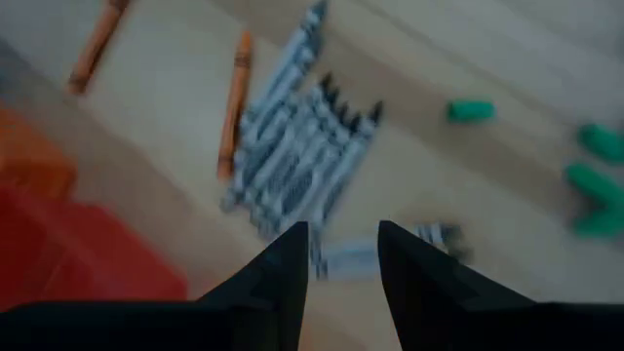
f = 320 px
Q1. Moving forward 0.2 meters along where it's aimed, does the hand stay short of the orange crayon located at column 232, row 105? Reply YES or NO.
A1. NO

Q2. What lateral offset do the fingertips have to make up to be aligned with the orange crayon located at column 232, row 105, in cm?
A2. About 6.2 centimeters to the left, I think.

